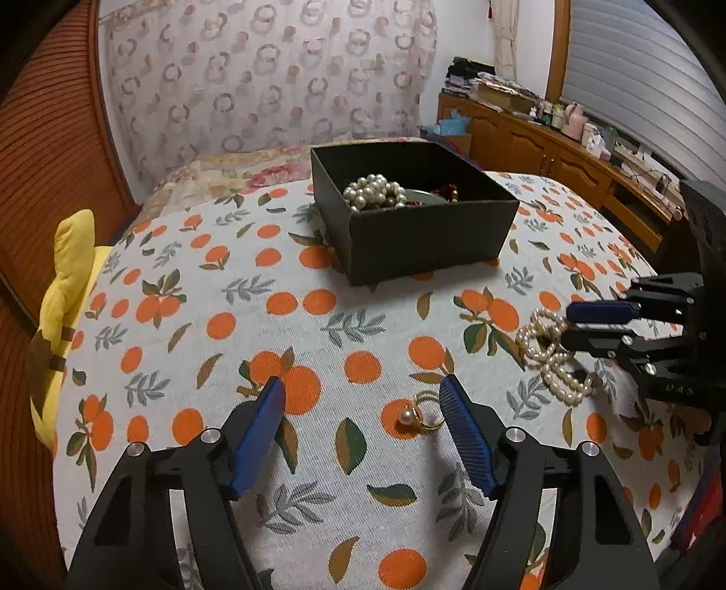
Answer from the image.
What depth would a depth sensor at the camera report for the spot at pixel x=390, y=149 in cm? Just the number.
23.4

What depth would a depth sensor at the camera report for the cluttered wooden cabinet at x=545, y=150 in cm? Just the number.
109.9

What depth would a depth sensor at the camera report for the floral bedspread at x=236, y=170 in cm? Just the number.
100.8

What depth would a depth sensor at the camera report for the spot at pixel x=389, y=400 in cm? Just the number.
13.5

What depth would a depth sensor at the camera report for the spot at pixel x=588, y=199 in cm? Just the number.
95.9

